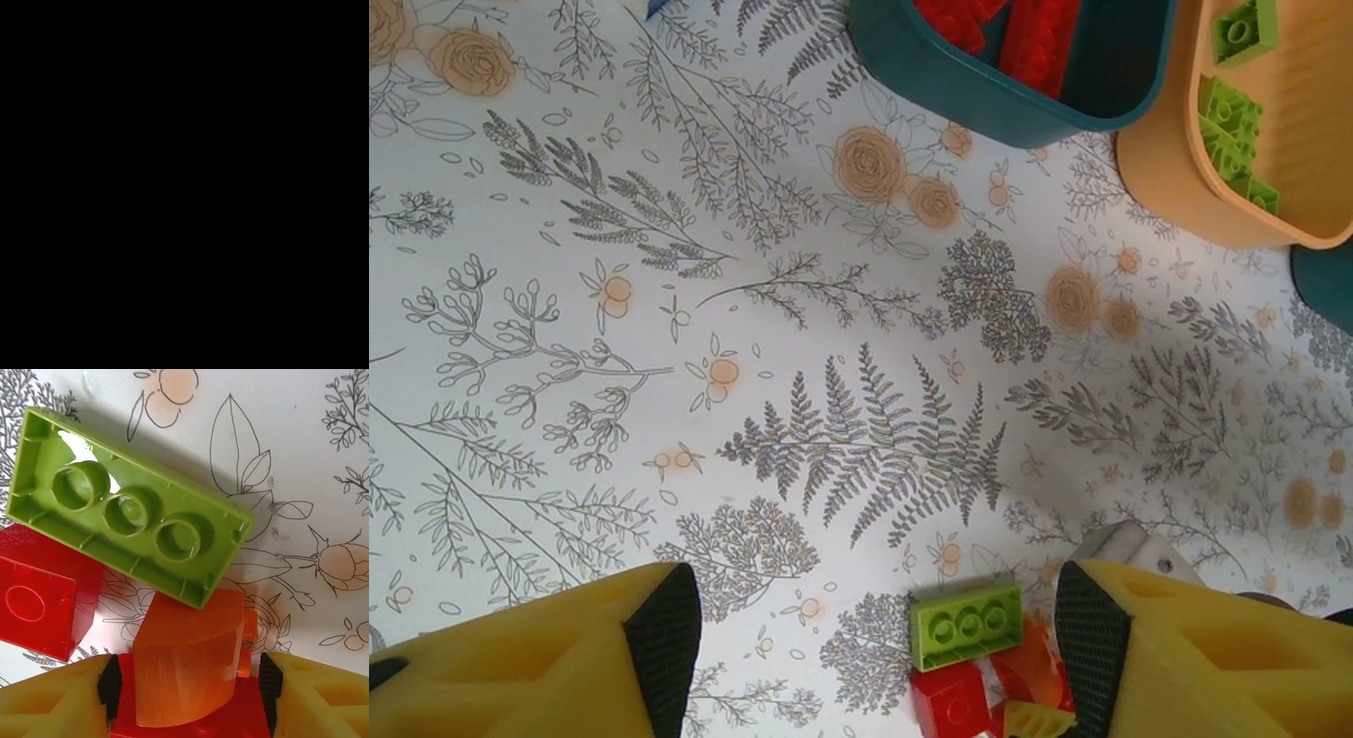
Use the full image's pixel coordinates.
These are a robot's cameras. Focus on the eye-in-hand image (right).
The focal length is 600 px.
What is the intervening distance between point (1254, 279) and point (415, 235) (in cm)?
49.7

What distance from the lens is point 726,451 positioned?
27.6 centimetres

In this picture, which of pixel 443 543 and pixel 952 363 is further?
pixel 952 363

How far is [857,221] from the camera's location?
30.4 centimetres

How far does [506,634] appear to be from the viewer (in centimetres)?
7.0

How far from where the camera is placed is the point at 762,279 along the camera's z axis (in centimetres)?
28.4

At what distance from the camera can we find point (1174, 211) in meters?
0.37

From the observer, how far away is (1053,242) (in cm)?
35.5

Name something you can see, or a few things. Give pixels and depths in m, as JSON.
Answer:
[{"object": "far-edge containers", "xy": [961, 70], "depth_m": 0.263}]

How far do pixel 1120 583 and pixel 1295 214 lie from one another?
16.78 inches

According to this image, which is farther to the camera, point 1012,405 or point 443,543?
point 1012,405

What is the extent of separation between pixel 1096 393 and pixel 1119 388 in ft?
0.06

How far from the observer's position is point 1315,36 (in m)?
0.42

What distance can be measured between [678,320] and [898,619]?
186 millimetres

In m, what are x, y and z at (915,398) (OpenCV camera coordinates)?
(0.026, 0.015, 0.315)

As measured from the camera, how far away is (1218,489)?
1.341 ft

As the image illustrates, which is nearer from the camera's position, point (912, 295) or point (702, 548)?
point (702, 548)

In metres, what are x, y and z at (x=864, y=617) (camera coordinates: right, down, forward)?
(-0.001, 0.125, 0.301)
